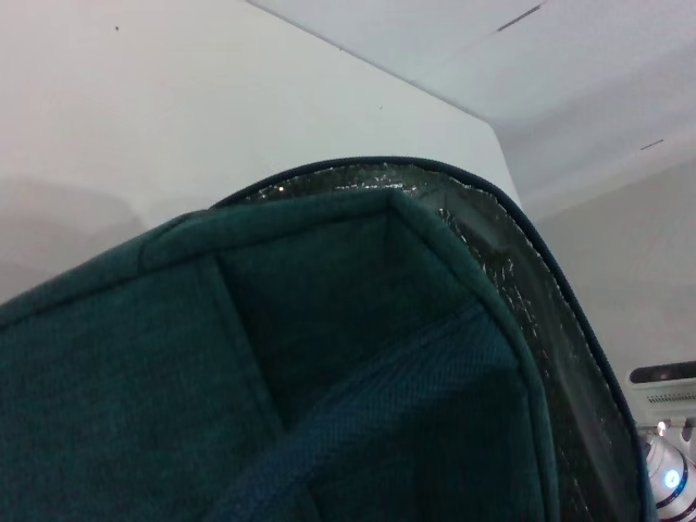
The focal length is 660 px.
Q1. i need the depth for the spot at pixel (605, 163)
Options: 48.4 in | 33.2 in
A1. 48.4 in

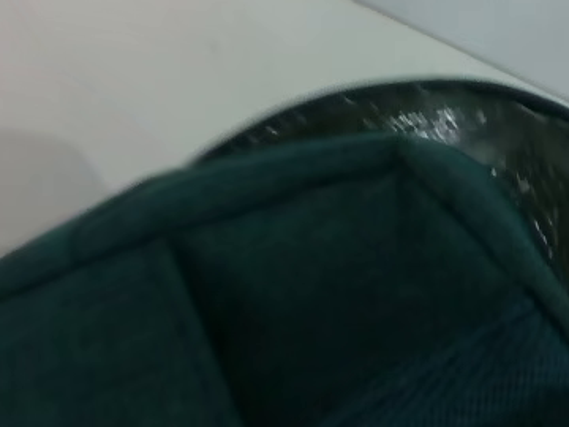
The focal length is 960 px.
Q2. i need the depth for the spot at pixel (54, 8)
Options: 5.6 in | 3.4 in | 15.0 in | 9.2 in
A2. 15.0 in

